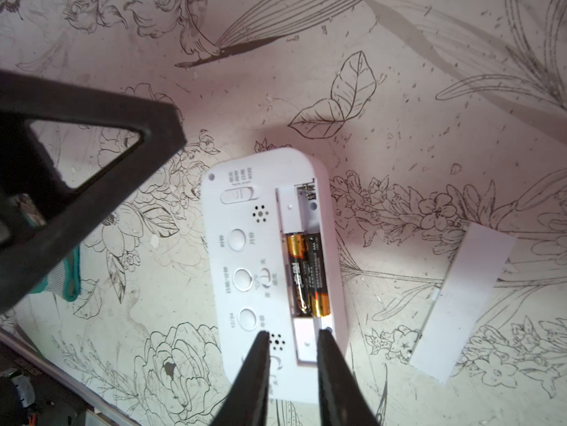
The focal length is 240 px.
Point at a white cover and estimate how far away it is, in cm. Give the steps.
Location: (462, 302)
Edges: (428, 375), (494, 230)
Span in pixels = √((494 - 428)² + (375 - 230)²) = 159 px
Physical span ≈ 9.6 cm
Depth = focal length · physical span / span in pixels = 240 · 9.6 / 159 = 14.5 cm
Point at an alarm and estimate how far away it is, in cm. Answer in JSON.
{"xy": [275, 265], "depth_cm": 13.8}
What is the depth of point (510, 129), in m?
0.138
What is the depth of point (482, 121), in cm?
14.2
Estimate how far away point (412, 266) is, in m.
0.158
